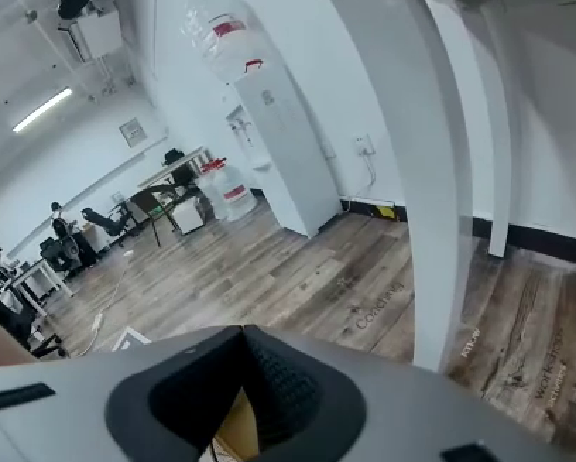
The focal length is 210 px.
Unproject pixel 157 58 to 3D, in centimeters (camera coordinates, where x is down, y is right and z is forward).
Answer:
(-223.3, -157.7, 189.5)

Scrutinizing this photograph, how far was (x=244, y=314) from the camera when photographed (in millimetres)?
876

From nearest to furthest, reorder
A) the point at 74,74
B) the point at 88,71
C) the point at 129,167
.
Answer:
the point at 74,74
the point at 88,71
the point at 129,167

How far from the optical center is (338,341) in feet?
2.059

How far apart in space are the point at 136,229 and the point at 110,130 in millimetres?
2424

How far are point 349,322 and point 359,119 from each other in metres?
0.760

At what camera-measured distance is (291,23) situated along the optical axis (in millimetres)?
673

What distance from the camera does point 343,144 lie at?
0.959m

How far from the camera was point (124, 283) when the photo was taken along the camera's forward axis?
178.4 centimetres

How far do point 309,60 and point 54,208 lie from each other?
17.273 ft

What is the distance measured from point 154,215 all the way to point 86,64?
3.216m

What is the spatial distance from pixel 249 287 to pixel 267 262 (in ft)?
0.600

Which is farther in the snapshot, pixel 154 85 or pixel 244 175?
pixel 154 85

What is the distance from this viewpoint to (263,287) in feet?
3.228

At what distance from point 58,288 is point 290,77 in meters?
5.359

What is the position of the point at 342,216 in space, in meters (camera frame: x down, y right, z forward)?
(-0.078, 0.309, 1.215)

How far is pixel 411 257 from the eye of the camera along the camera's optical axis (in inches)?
30.38

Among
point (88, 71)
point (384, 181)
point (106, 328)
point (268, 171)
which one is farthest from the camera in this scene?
point (88, 71)

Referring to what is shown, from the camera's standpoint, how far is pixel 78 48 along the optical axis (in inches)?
55.37

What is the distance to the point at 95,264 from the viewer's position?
317.9 cm

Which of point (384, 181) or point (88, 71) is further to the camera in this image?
point (88, 71)

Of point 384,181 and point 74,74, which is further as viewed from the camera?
point 74,74

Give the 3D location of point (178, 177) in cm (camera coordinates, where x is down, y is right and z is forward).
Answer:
(-124.7, -250.3, 437.6)
